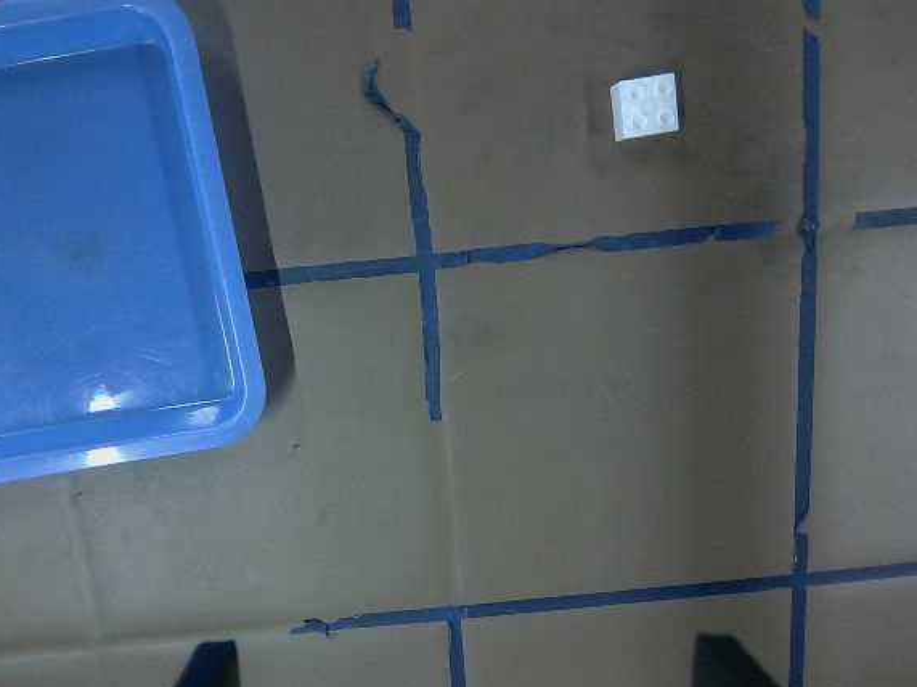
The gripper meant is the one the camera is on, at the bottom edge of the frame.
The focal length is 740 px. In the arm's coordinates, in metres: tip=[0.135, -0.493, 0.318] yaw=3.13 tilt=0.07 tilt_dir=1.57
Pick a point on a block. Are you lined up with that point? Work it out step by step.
Block: at (644, 103)
Where the gripper would land: (426, 395)
Error right in the picture ~ 0.126 m
Error up in the picture ~ 0.172 m
Picture right, in the arm's axes = (cos(yaw), sin(yaw)) = (cos(3.13), sin(3.13)) = (-1.000, 0.012)
Picture up, in the arm's axes = (-sin(yaw), cos(yaw)) = (-0.012, -1.000)
Move = error right * picture right + error up * picture up = 0.126 * (-1.000, 0.012) + 0.172 * (-0.012, -1.000) = (-0.128, -0.170) m
New position = tip + move = (0.135, -0.493) + (-0.128, -0.170) = (0.007, -0.663) m
Length of the move = sqrt((-0.128)**2 + (-0.170)**2) = 0.213 m
Lined up (within 0.02 m)? 0.213 >= 0.02, so no
